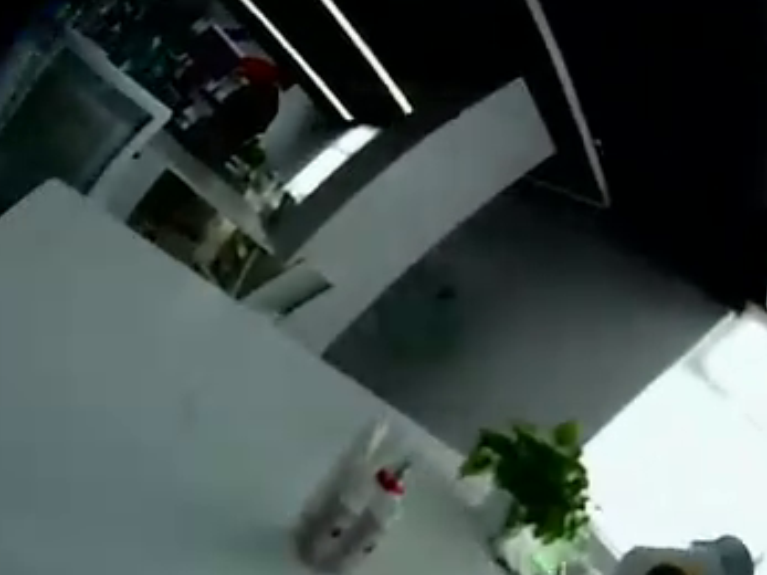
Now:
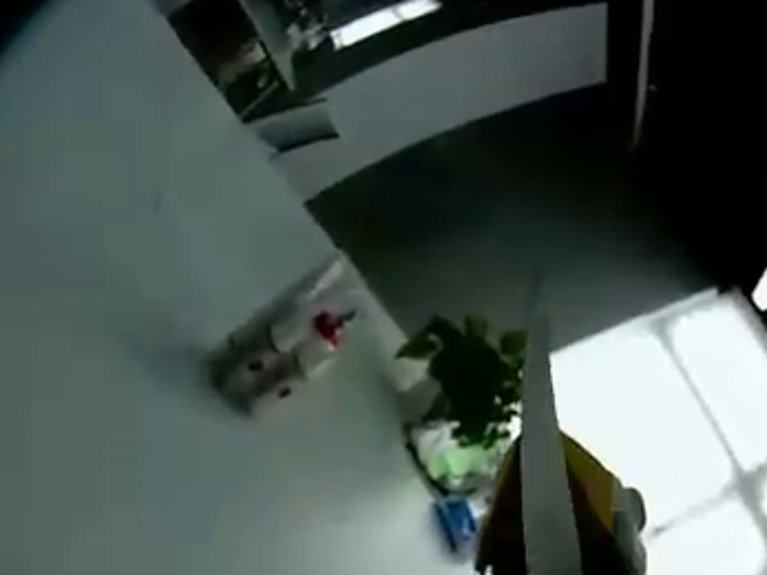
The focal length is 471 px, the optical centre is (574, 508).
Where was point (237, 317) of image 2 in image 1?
[302, 488]
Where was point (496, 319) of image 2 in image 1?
[541, 415]
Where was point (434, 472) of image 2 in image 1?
[527, 574]
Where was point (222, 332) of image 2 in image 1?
[295, 510]
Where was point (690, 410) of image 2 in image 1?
[751, 436]
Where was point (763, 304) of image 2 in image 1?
out of view
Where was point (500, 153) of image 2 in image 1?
[489, 251]
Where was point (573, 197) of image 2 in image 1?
[571, 271]
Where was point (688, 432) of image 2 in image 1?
[756, 458]
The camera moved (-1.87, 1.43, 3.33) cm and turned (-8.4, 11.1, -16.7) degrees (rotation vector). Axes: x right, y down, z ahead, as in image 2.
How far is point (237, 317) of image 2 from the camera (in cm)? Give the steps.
In image 1: (302, 488)
Lens distortion: too large to triangulate
Depth by eye ≈ 44.6 cm
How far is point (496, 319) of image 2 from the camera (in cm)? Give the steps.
In image 1: (541, 415)
Lens distortion: too large to triangulate
Depth by eye ≈ 267.7 cm
